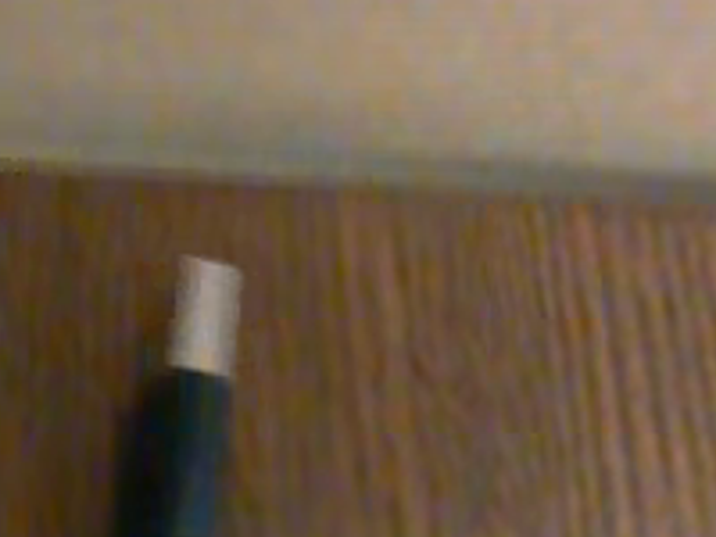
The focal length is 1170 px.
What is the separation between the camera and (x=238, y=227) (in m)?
0.13

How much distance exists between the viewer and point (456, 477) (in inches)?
4.65

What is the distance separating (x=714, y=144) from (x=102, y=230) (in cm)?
6.8

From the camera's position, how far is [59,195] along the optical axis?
0.13m

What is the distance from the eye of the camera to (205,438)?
11.2 cm

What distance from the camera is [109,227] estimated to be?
128 millimetres

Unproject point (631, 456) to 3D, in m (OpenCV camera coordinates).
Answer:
(0.027, 0.019, 0.122)

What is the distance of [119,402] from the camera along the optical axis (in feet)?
0.38

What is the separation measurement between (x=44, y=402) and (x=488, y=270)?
50 millimetres

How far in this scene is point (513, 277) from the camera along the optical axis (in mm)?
131

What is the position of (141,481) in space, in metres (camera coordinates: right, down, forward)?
(-0.021, 0.021, 0.110)

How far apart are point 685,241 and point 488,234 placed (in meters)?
0.02

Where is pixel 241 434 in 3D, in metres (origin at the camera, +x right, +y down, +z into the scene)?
(-0.012, 0.017, 0.117)

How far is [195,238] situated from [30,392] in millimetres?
25

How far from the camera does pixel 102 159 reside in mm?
132

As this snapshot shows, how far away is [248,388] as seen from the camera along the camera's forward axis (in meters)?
0.12

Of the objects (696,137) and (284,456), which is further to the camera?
(696,137)

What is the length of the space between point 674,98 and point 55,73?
67mm
